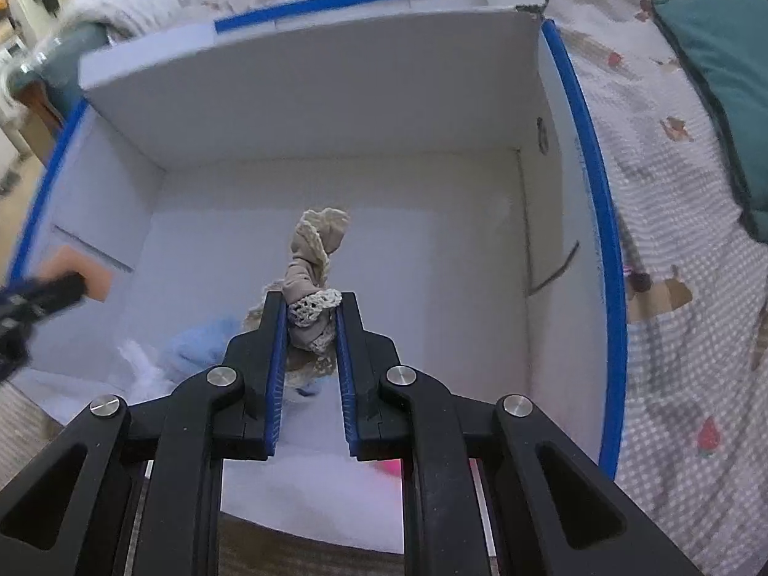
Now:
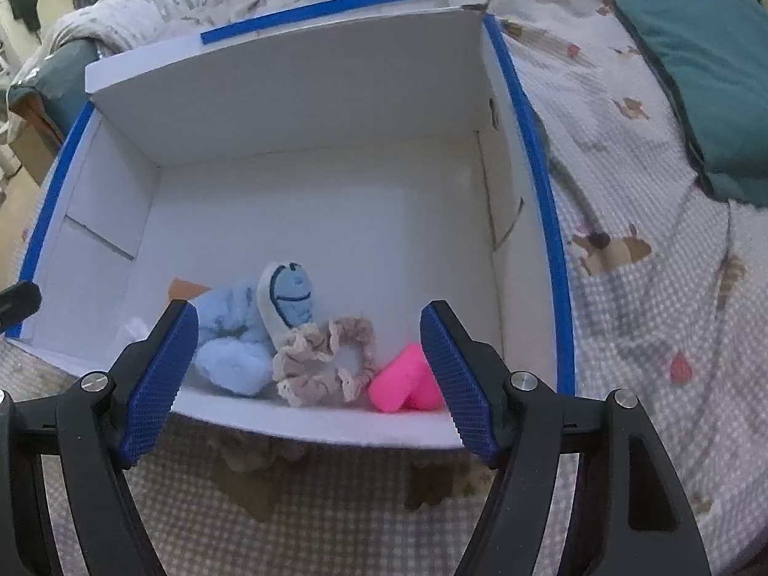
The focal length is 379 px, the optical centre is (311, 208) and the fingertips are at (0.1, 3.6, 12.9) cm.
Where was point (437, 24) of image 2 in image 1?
[482, 25]
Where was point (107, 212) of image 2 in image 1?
[101, 220]
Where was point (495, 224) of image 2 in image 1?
[534, 262]
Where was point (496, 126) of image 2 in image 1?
[544, 145]
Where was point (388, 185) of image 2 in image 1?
[413, 206]
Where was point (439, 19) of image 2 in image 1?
[483, 19]
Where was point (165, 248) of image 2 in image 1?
[167, 262]
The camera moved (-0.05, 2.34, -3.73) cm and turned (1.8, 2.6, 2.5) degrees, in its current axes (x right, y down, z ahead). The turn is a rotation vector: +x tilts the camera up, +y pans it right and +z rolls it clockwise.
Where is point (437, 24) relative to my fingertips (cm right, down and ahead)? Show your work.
Match in image 1: (482, 25)
Lens distortion: too large to triangulate
Depth ≈ 21.4 cm
Right of the camera ≈ 8.1 cm
Down from the camera ≈ -11.9 cm
From the fingertips = (right, down, depth) - fingertips = (8.1, -11.9, 21.4) - (0.1, 3.6, 12.9) = (8.0, -15.5, 8.5) cm
Would closing now pinch that exact spot? no
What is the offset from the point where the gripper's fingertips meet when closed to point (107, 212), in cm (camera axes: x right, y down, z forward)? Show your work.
Match in image 1: (101, 220)
Lens distortion: too large to triangulate
Depth ≈ 31.6 cm
Right of the camera ≈ -19.0 cm
Down from the camera ≈ 0.3 cm
From the fingertips = (right, down, depth) - fingertips = (-19.0, 0.3, 31.6) - (0.1, 3.6, 12.9) = (-19.1, -3.3, 18.7) cm
Would closing now pinch that exact spot? no
